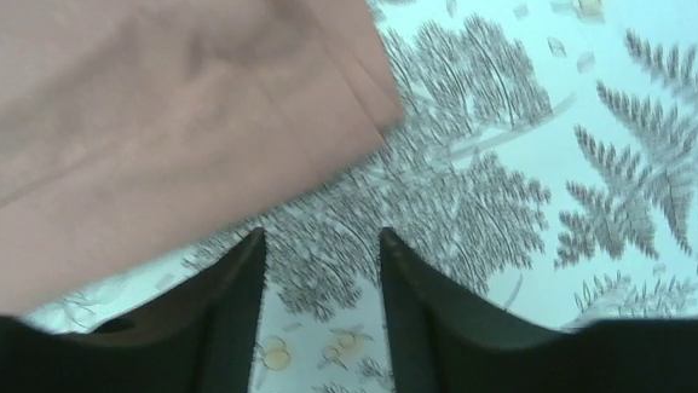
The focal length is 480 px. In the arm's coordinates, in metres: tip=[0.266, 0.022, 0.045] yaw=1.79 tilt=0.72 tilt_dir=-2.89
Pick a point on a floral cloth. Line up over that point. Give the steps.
Floral cloth: at (541, 10)
Where the gripper would land: (325, 213)
Offset right in the picture: about 0.077 m
Offset up in the picture: about 0.075 m
Picture right, in the arm's axes = (cos(yaw), sin(yaw)) = (cos(1.79), sin(1.79)) = (-0.217, 0.976)
Picture up, in the arm's axes = (-sin(yaw), cos(yaw)) = (-0.976, -0.217)
Move = offset right * picture right + offset up * picture up = 0.077 * (-0.217, 0.976) + 0.075 * (-0.976, -0.217) = (-0.090, 0.059) m
Goal = tip + move = (0.266, 0.022) + (-0.090, 0.059) = (0.176, 0.081) m
Length of the move = sqrt((-0.090)^2 + 0.059^2) = 0.108 m
Lined up before moving (within 0.02 m)? 0.108 >= 0.02, so no
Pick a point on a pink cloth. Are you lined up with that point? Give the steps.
Pink cloth: at (162, 64)
Where the gripper would land: (325, 213)
Offset right in the picture: about -0.060 m
Offset up in the picture: about 0.056 m
Picture right, in the arm's axes = (cos(yaw), sin(yaw)) = (cos(1.79), sin(1.79)) = (-0.217, 0.976)
Picture up, in the arm's axes = (-sin(yaw), cos(yaw)) = (-0.976, -0.217)
Move = offset right * picture right + offset up * picture up = -0.060 * (-0.217, 0.976) + 0.056 * (-0.976, -0.217) = (-0.042, -0.071) m
Goal = tip + move = (0.266, 0.022) + (-0.042, -0.071) = (0.224, -0.049) m
Length of the move = sqrt((-0.042)^2 + (-0.071)^2) = 0.082 m
Lined up (within 0.02 m)? 0.082 >= 0.02, so no
